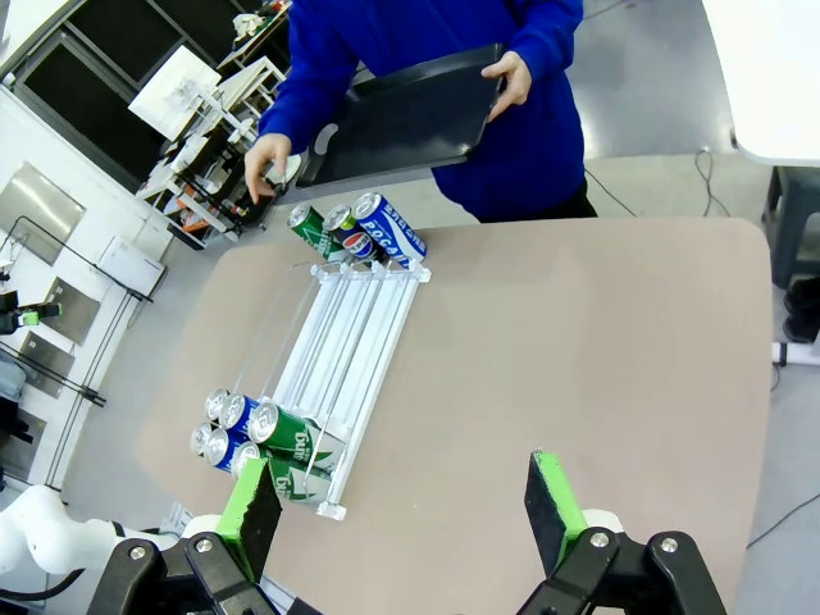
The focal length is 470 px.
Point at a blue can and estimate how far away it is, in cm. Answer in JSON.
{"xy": [377, 217], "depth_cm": 65.0}
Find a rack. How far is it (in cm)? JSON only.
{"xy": [326, 374], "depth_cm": 71.2}
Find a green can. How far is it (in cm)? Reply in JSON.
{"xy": [305, 221], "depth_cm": 74.2}
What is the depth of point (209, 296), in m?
1.099
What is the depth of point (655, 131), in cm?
174.5
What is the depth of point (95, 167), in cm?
345.8
